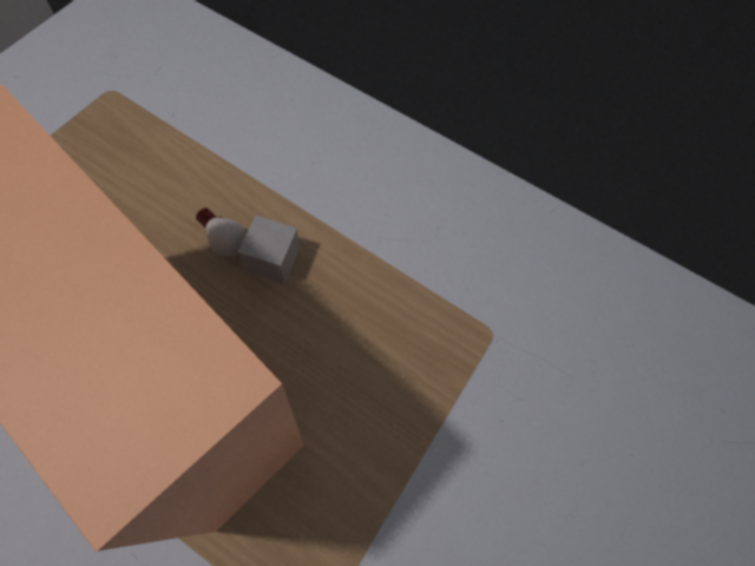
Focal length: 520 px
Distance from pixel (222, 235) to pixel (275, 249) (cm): 3.9 cm
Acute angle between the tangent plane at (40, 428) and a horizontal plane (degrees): 0°
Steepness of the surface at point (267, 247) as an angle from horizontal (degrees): 0°
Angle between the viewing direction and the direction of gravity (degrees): 24°
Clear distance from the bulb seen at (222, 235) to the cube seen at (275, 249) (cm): 0.4 cm
